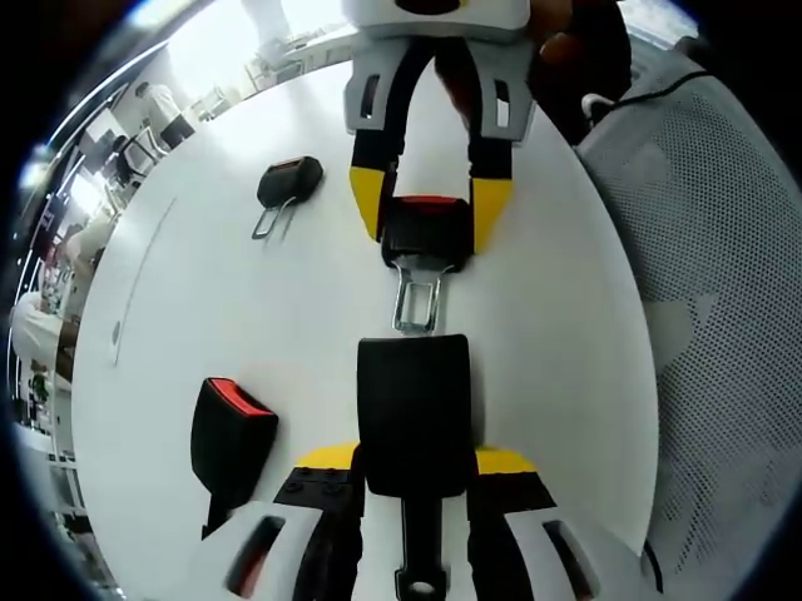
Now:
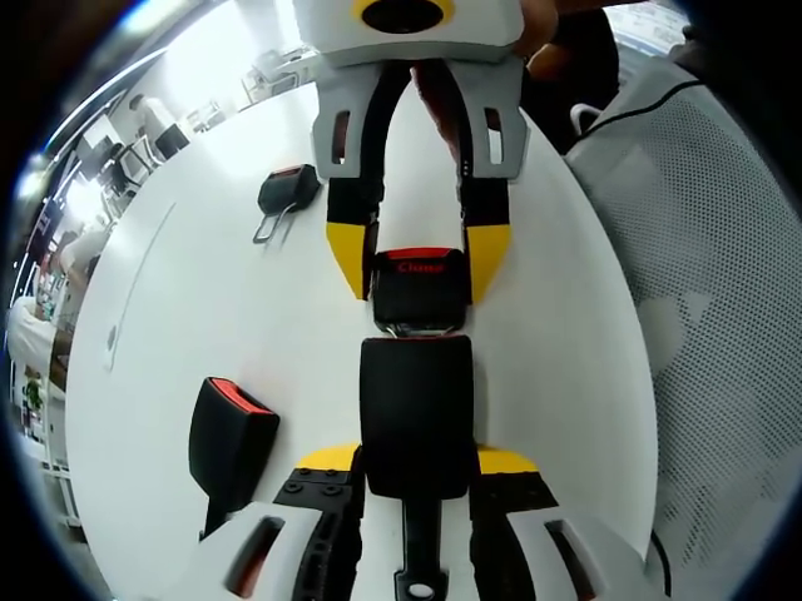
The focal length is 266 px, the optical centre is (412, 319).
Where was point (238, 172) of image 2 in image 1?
[243, 158]
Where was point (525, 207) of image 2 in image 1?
[531, 201]
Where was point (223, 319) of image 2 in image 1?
[225, 315]
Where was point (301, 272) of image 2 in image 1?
[300, 268]
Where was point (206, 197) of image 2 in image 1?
[208, 188]
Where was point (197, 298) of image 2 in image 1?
[200, 293]
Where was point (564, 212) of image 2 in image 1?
[572, 207]
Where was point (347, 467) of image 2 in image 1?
on the gripper
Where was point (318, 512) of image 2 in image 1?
on the gripper
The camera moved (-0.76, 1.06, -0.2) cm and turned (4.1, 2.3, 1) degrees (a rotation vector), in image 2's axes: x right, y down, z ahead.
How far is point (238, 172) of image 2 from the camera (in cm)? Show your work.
In image 1: (243, 158)
Lens distortion: too large to triangulate
Estimated depth ≈ 24.5 cm
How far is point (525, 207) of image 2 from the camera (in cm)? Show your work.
In image 1: (531, 201)
Lens distortion: too large to triangulate
Estimated depth ≈ 17.4 cm
